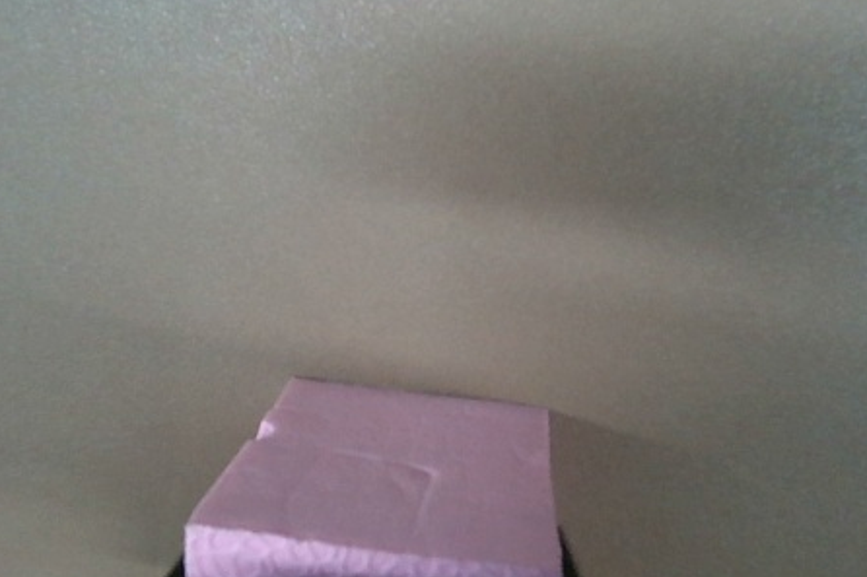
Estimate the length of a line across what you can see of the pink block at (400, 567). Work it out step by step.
Physical size: about 5.9 cm
Edges: (187, 567), (558, 567)
Size in the image = 558 - 187 = 371 px
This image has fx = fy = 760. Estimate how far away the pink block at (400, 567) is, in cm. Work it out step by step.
Distance = focal length * physical size / size in the image = 760 * 5.9 / 371 = 12.1 cm
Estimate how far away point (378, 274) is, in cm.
16.6
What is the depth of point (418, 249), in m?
0.163
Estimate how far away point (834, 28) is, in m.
0.142
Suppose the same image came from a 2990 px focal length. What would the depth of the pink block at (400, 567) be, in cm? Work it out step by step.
Distance = focal length * physical size / size in the image = 2990 * 5.9 / 371 = 47.5 cm
